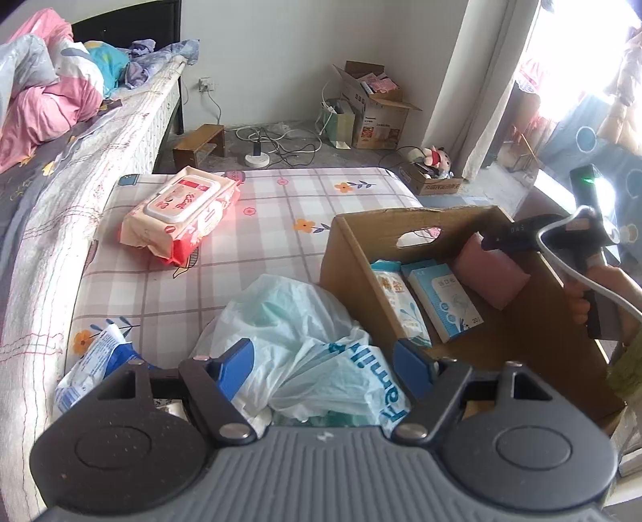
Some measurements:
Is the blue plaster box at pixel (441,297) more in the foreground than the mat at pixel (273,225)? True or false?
True
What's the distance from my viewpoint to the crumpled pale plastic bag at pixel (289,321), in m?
0.233 meters
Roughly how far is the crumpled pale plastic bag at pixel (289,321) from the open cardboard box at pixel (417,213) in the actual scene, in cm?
23.0 centimeters
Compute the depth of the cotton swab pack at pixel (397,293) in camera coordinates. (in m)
0.369 meters
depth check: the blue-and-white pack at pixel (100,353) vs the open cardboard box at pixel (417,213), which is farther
The open cardboard box
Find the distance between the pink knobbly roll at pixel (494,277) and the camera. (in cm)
39.5 centimeters
